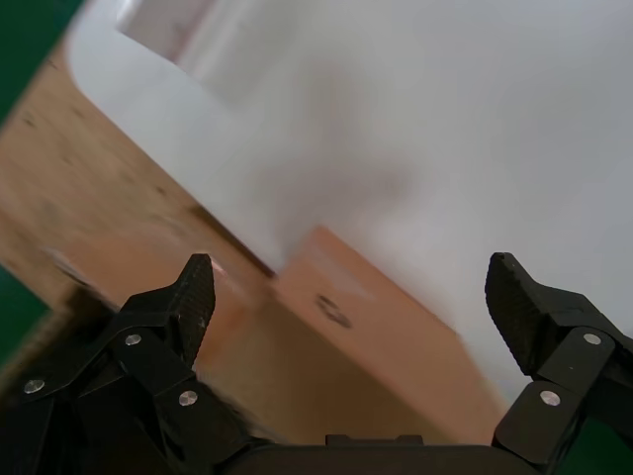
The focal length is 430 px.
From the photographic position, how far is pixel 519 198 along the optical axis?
0.336 m

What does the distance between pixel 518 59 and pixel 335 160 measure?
5.96 inches

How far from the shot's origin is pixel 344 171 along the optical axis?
1.166ft

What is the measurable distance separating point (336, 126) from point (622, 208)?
0.717ft

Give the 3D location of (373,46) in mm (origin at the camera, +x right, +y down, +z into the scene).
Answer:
(43, -144, 324)

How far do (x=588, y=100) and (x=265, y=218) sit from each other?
0.261m

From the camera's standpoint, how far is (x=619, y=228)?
310 millimetres

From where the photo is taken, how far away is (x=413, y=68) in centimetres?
32.4

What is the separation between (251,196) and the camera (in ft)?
1.231

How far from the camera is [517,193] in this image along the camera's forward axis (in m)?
0.335

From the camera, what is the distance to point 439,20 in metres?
0.308

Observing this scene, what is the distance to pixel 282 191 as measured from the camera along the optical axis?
369 mm

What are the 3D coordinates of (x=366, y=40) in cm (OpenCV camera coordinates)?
(3.7, -14.8, 32.3)

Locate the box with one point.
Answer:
(360, 347)

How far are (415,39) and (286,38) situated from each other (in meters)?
0.099
